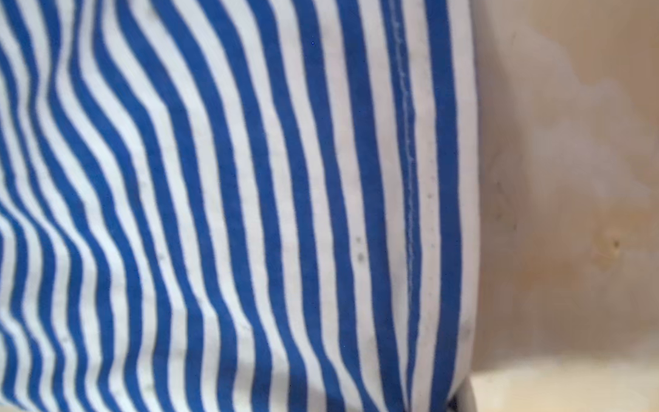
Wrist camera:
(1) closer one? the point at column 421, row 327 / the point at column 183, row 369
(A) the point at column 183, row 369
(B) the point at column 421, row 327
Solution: (B) the point at column 421, row 327
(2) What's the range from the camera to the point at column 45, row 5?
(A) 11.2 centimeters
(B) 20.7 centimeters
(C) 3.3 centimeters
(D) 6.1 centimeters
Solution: (A) 11.2 centimeters
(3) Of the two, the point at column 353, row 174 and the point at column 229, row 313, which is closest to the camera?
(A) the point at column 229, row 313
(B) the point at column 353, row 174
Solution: (B) the point at column 353, row 174
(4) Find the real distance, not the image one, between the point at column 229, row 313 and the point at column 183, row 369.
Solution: 2.4 centimeters
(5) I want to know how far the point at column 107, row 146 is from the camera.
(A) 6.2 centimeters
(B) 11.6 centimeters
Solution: (B) 11.6 centimeters
